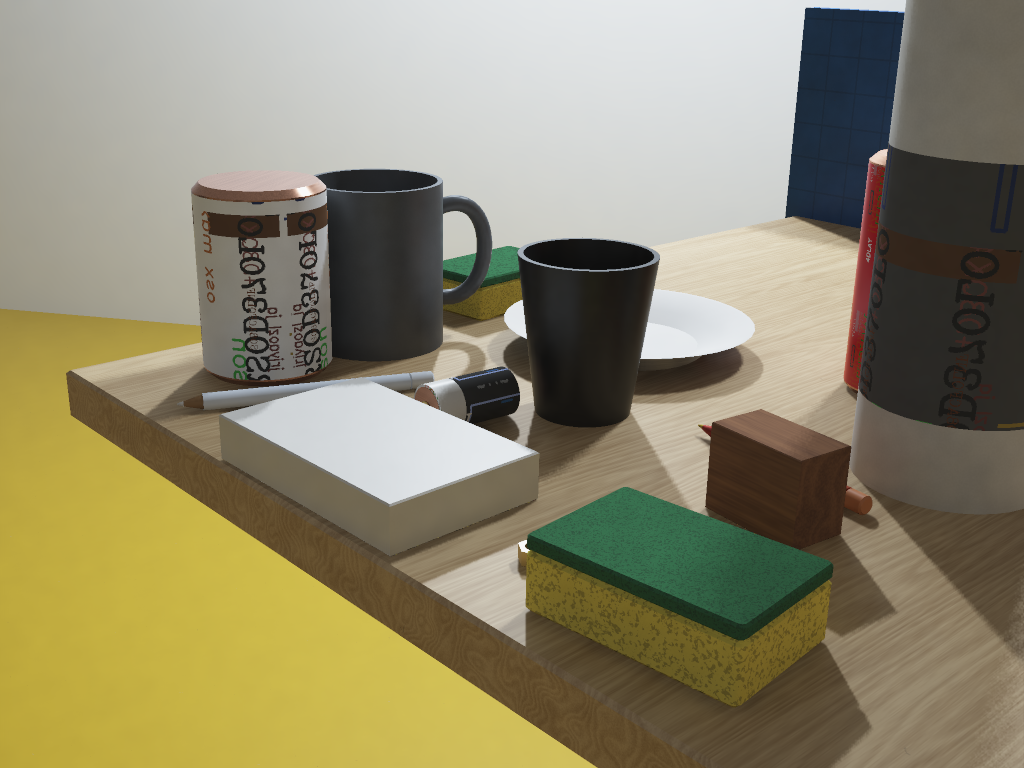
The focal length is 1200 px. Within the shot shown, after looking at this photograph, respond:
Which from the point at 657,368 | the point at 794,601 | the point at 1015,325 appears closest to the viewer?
the point at 794,601

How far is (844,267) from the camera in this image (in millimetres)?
958

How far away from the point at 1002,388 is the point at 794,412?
0.148 m

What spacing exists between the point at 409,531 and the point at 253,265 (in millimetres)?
222

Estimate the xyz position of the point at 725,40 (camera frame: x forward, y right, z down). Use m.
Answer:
(2.867, 0.512, -0.823)

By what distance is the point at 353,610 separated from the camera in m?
1.958

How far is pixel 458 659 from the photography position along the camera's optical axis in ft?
1.490

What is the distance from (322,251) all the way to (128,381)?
5.22 inches

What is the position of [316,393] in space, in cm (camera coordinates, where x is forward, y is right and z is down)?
(59.5, -9.7, 0.5)

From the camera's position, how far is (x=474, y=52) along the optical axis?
9.853 ft

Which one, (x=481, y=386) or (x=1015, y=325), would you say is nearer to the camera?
(x=1015, y=325)

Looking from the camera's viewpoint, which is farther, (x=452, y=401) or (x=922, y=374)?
(x=452, y=401)

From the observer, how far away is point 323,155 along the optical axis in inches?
125.06

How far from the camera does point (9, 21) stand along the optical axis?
3.241 metres

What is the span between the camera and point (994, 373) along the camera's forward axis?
0.510 m

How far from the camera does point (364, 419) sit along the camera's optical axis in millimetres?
563

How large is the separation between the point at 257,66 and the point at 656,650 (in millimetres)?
2968
